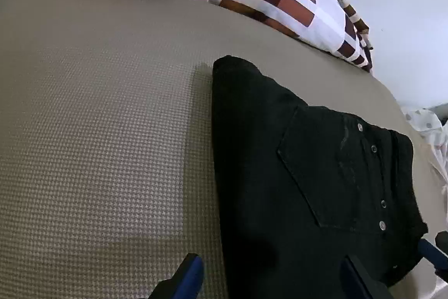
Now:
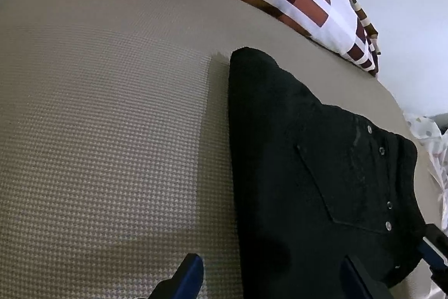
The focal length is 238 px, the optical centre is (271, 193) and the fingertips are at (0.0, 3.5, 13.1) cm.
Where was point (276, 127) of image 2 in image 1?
[257, 133]
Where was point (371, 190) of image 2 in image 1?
[364, 190]
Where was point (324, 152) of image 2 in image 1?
[308, 154]
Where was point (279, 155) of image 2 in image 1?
[260, 162]
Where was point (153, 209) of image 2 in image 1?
[143, 216]
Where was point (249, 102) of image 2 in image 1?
[231, 112]
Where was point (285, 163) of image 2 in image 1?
[266, 169]
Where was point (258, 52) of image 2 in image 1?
[240, 60]
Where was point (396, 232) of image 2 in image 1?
[395, 232]
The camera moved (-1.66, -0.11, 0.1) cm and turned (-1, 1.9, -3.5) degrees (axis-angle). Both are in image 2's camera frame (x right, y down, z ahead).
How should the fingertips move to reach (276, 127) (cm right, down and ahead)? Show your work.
In image 1: (257, 133)
Lens distortion: small
With the camera's turn undone = (257, 133) rotated by (1, -1.9, 3.5) degrees = (253, 127)
Parallax in x = 253 - 276 = -23 px
Pixels from centre = 253 - 271 = -18 px
Depth = (focal length * move right - pixels from centre * move ahead) / parallax = (238 * (-1.66) - (-18) * 0.1) / (-23) = (-395.08 - (-1.8)) / (-23) = -393.28 / (-23) = 17.1 cm
Right of the camera ~ 0.4 cm
Down from the camera ~ -4.9 cm
From the fingertips = (right, down, depth) - fingertips = (0.4, -4.9, 17.1) - (0.0, 3.5, 13.1) = (0.4, -8.4, 4.0) cm
Between the fingers? no
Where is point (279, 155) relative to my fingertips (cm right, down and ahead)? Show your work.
In image 1: (260, 162)
Lens distortion: small
With the camera's turn undone = (260, 162) rotated by (1, -1.9, 3.5) degrees = (254, 157)
Parallax in x = 254 - 279 = -25 px
Pixels from centre = 254 - 271 = -17 px
Depth = (focal length * move right - pixels from centre * move ahead) / parallax = (238 * (-1.66) - (-17) * 0.1) / (-25) = (-395.08 - (-1.7)) / (-25) = -393.38 / (-25) = 15.7 cm
Right of the camera = (x - centre x) * depth / focal length = (279 - 271) * 15.7 / 238 = 0.5 cm
Down from the camera = (y - centre y) * depth / focal length = (155 - 193) * 15.7 / 238 = -2.5 cm
From the fingertips = (right, down, depth) - fingertips = (0.5, -2.5, 15.7) - (0.0, 3.5, 13.1) = (0.5, -6.0, 2.6) cm
Between the fingers? no
